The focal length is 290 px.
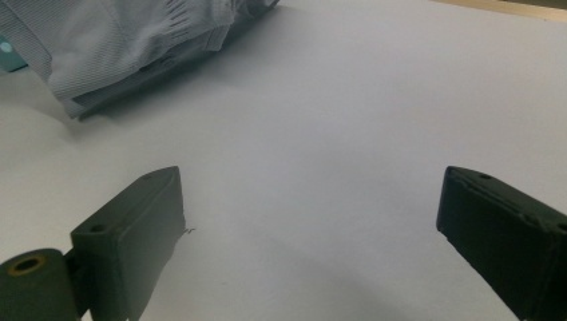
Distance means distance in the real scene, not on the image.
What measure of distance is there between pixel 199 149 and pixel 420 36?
25.0 cm

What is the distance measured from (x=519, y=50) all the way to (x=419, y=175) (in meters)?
0.20

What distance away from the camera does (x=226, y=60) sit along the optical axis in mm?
284

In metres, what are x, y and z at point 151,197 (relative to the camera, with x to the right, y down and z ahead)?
(-0.033, 0.009, 0.073)

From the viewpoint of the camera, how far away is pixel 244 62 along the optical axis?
0.923ft

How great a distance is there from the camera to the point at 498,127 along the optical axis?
20.1cm

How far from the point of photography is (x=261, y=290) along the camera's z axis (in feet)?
0.45

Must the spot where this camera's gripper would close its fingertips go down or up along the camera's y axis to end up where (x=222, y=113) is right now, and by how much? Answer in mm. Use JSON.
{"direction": "up", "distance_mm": 44}

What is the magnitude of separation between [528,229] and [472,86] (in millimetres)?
214

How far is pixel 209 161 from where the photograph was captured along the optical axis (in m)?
0.20

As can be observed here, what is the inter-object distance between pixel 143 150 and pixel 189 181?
0.160 ft

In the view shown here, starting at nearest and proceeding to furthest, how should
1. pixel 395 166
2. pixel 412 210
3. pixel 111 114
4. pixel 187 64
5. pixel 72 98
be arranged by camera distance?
pixel 412 210, pixel 395 166, pixel 72 98, pixel 111 114, pixel 187 64

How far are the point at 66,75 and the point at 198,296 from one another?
0.583 ft

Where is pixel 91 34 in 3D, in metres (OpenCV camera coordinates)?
(-0.134, -0.088, 0.202)

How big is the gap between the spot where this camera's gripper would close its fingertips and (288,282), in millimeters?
59

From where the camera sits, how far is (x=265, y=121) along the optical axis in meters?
0.22

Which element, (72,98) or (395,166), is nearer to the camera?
(395,166)

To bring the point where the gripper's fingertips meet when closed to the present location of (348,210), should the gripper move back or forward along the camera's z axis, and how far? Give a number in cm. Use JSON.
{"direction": "forward", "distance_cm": 5.1}

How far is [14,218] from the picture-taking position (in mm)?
174

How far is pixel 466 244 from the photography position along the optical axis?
81 mm

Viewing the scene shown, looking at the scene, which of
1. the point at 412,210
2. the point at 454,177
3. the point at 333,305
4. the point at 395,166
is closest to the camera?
the point at 454,177

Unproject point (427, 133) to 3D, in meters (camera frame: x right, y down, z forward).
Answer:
(0.100, -0.019, 0.201)

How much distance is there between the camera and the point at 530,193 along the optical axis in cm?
16.4

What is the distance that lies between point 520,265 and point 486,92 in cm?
20.9

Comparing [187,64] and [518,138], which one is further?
[187,64]

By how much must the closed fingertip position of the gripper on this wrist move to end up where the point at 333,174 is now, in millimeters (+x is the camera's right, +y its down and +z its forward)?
(23, 2, 69)

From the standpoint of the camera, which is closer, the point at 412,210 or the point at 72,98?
the point at 412,210
